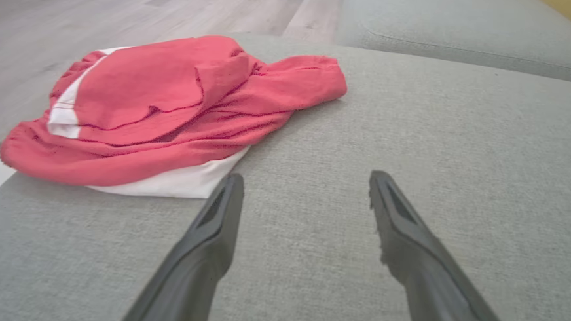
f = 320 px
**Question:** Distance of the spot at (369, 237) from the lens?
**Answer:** About 19.0 cm from the camera.

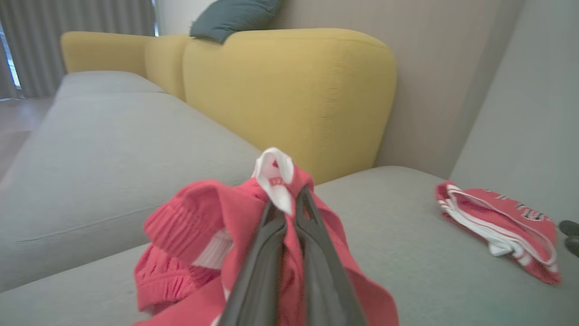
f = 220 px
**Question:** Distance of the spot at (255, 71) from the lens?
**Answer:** About 68.8 cm from the camera.

